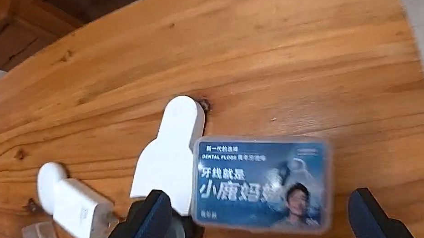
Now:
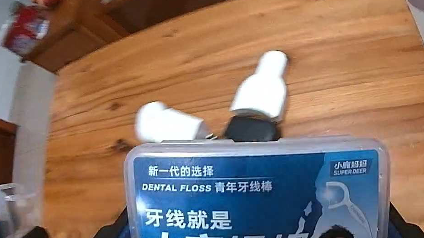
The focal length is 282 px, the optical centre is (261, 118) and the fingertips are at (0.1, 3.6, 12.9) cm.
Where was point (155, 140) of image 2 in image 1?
[57, 219]
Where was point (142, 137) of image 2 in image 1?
[44, 208]
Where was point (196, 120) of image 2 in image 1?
[92, 205]
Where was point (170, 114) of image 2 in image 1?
[65, 188]
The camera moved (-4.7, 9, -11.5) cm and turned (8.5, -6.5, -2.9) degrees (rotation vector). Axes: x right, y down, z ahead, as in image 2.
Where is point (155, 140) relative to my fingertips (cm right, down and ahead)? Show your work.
Same point in image 1: (57, 219)
Lens distortion: too large to triangulate
Depth ~ 32.1 cm
Right of the camera ~ -12.7 cm
Down from the camera ~ 2.7 cm
From the fingertips = (right, down, depth) - fingertips = (-12.7, 2.7, 32.1) - (0.1, 3.6, 12.9) = (-12.8, -0.9, 19.2) cm
Would closing now pinch that exact spot? no
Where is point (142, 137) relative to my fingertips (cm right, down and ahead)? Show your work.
Same point in image 1: (44, 208)
Lens distortion: too large to triangulate
Depth ~ 33.9 cm
Right of the camera ~ -15.2 cm
Down from the camera ~ 2.4 cm
From the fingertips = (right, down, depth) - fingertips = (-15.2, 2.4, 33.9) - (0.1, 3.6, 12.9) = (-15.3, -1.2, 21.0) cm
Would closing now pinch that exact spot? no
